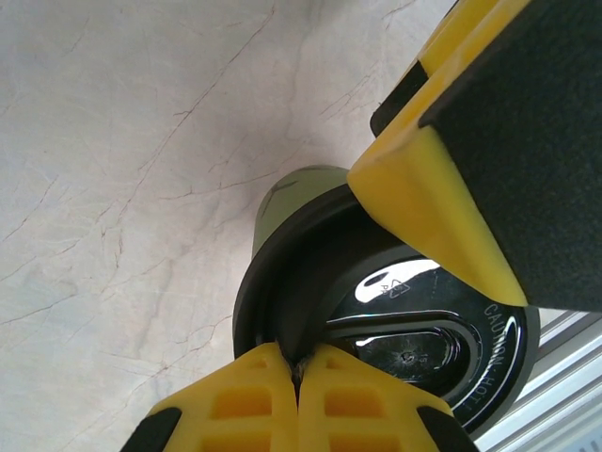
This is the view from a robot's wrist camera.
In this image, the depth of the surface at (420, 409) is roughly 6.3 cm.
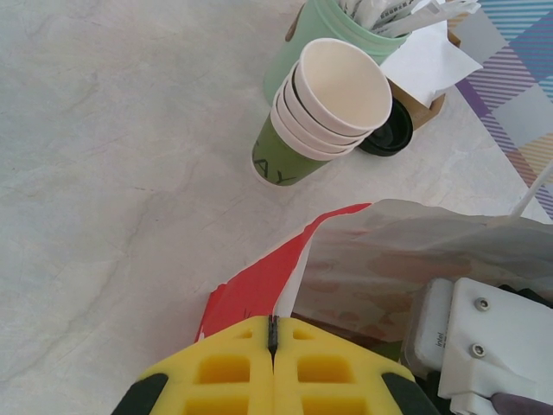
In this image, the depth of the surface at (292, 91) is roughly 27.1 cm.
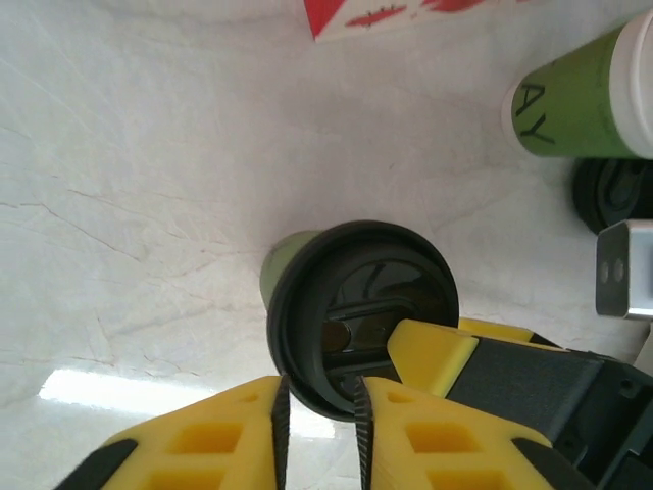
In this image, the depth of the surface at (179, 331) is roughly 25.5 cm.
